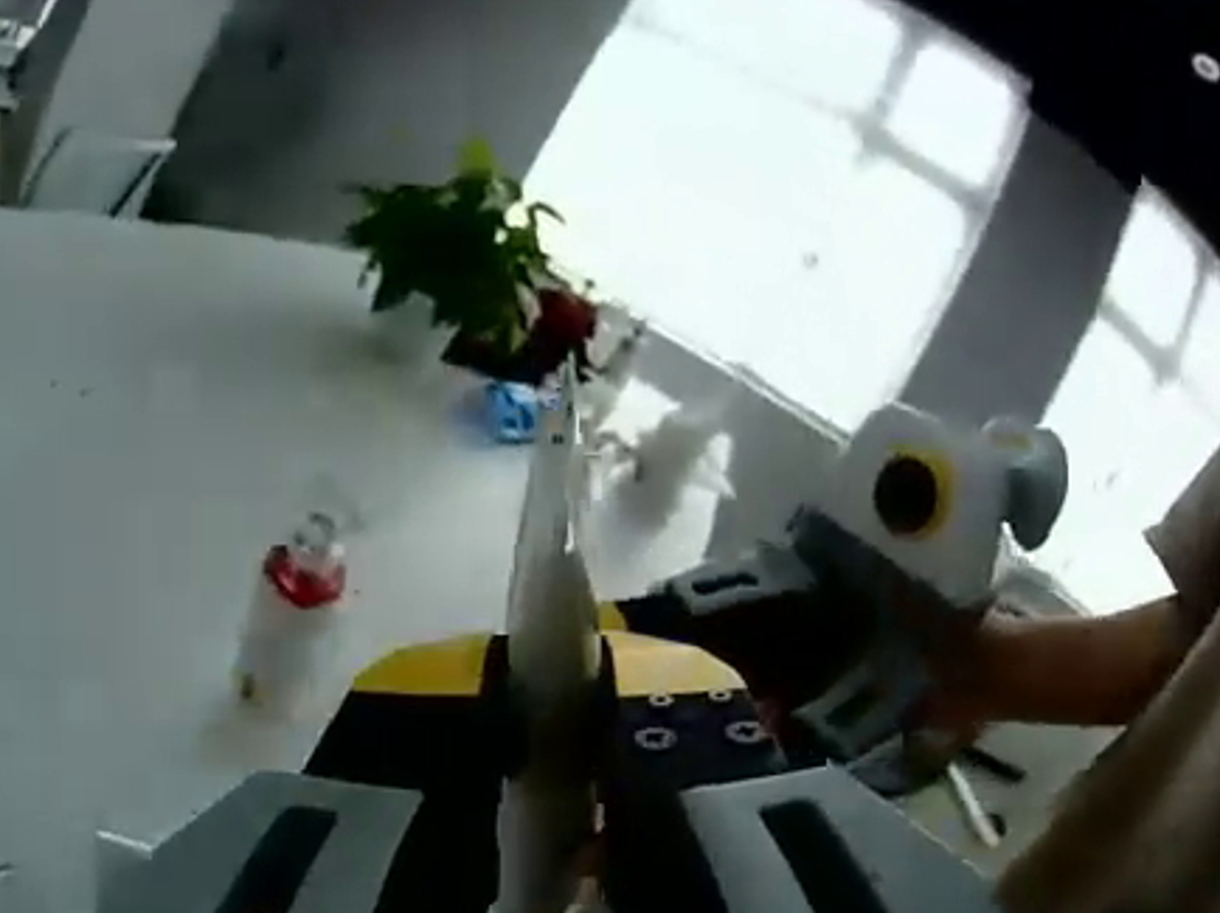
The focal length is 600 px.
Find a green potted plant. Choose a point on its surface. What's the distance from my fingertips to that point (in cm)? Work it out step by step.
Where the fingertips would meet: pixel (513, 610), depth ≈ 12.4 cm
Green potted plant: pixel (456, 254), depth ≈ 92.7 cm
Ahead = object depth − fingertip depth = 92.7 − 12.4 = 80.3 cm
Right of the fingertips ≈ -10.7 cm
Down from the fingertips ≈ -25.2 cm
Distance = √(ahead² + right² + down²) = √(80.3² + (-10.7)² + (-25.2)²) = 84.8 cm
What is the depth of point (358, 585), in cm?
46.4
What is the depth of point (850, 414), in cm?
204.7
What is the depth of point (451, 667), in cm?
9.6
